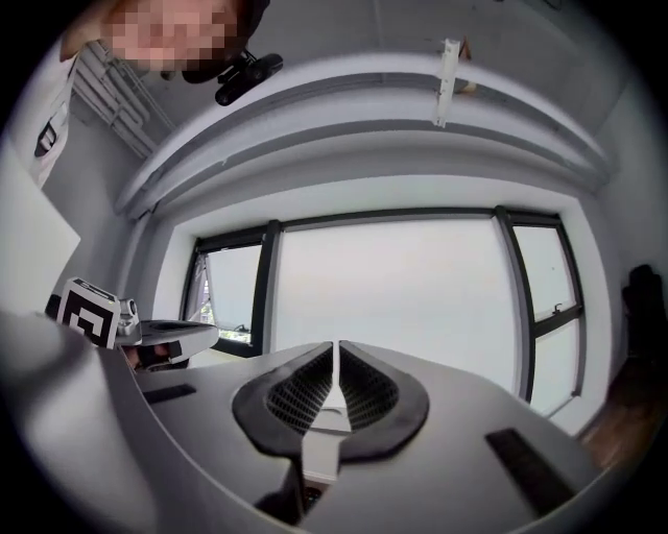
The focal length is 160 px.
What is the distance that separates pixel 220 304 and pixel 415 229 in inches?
67.96

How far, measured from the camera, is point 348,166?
773mm

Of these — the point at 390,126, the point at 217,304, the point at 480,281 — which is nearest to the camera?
the point at 390,126

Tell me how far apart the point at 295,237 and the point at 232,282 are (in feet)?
2.371

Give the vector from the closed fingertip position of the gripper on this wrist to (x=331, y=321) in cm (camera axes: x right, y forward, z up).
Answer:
(-2.6, 76.1, -27.0)

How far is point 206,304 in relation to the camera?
1255mm

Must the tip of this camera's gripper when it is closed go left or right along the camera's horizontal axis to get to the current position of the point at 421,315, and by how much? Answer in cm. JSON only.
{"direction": "right", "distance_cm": 47.1}

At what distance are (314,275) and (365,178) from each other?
2.056 ft

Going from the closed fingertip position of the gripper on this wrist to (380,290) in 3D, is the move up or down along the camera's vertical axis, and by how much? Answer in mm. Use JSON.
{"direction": "down", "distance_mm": 92}

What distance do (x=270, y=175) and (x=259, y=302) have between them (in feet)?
2.623

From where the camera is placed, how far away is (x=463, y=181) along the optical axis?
66.5cm

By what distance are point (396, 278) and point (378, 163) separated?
65.3cm

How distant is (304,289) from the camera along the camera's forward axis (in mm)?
959

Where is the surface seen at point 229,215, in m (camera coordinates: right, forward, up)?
(-0.766, 0.963, 0.354)

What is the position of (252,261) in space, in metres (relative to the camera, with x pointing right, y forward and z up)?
(-0.686, 1.180, 0.032)

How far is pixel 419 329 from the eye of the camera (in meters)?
0.769

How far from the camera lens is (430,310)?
0.786 m

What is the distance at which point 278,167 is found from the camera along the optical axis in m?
0.888

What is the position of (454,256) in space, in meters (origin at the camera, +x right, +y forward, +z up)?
(0.730, 0.848, 0.057)

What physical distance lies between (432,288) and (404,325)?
0.887 ft

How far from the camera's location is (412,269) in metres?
0.875

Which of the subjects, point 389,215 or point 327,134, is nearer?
point 327,134

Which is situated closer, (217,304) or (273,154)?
(273,154)

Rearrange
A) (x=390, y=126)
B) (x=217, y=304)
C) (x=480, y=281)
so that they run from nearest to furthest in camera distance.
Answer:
(x=390, y=126) → (x=480, y=281) → (x=217, y=304)

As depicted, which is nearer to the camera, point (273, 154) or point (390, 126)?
point (390, 126)

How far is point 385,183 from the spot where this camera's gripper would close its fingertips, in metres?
0.843

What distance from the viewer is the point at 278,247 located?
41.36 inches
